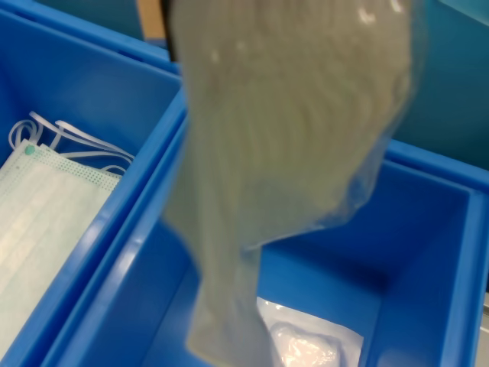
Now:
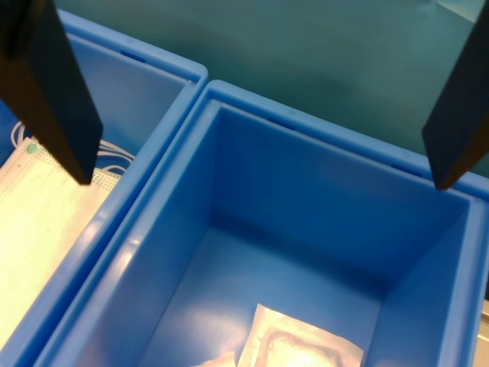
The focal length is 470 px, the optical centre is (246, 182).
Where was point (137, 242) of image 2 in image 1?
[140, 241]
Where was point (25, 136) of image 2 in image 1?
[23, 137]
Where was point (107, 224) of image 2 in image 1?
[109, 224]
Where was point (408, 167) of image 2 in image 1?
[408, 161]
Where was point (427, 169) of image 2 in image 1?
[427, 162]
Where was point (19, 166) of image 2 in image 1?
[17, 167]
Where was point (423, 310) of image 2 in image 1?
[425, 303]
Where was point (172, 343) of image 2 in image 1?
[175, 341]
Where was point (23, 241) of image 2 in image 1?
[23, 243]
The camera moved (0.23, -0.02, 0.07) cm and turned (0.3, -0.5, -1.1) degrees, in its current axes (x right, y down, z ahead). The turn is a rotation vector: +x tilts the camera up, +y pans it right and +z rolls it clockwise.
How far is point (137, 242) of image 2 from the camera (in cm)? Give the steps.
In image 1: (140, 241)
Lens distortion: small
Without the rotation = (140, 241) rotated by (-0.3, 0.5, 1.1) degrees = (143, 241)
Disparity in x = 143 - 137 = 6 px, too small to triangulate
Depth ~ 20.4 cm
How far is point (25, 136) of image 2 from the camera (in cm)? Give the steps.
In image 1: (23, 137)
Lens distortion: small
Without the rotation = (23, 137) rotated by (-0.3, 0.5, 1.1) degrees = (29, 135)
Disparity in x = 29 - 25 = 4 px, too small to triangulate
Depth ~ 34.4 cm
